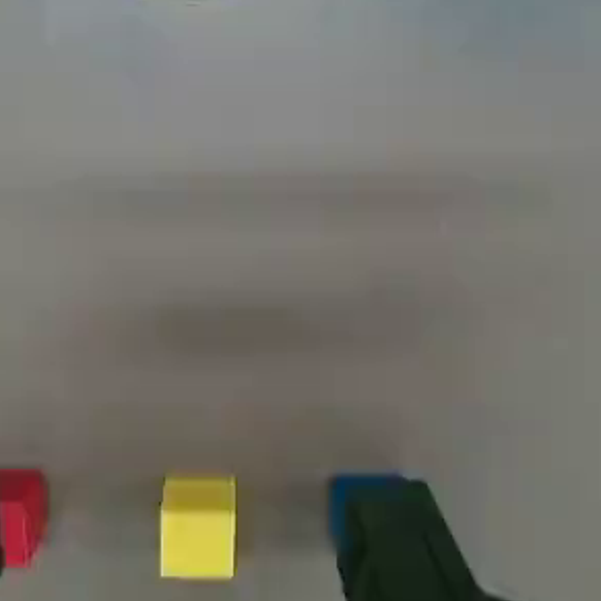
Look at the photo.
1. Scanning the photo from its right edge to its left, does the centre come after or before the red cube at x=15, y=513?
before
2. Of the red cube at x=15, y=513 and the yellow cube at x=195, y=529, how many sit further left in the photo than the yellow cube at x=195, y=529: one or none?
one
